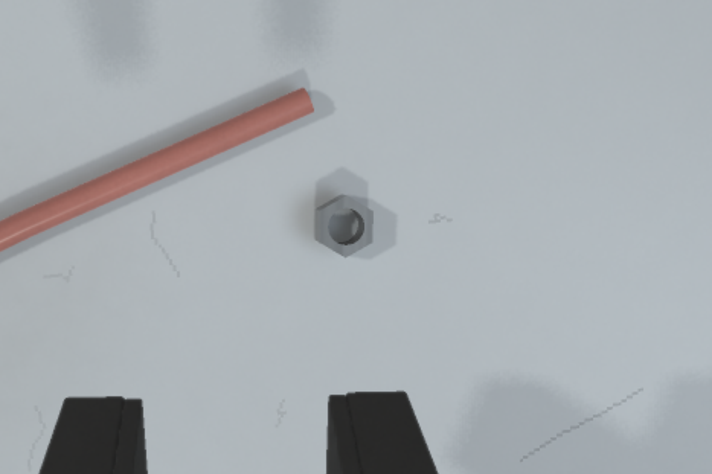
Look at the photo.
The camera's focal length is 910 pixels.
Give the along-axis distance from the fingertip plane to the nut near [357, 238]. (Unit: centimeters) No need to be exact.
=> 6
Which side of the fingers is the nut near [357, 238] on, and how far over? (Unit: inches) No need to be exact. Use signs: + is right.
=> +1
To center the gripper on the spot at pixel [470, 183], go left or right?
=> right
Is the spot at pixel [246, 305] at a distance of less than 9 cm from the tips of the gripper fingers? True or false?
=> true
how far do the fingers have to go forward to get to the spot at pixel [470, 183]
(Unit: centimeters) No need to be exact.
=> 7
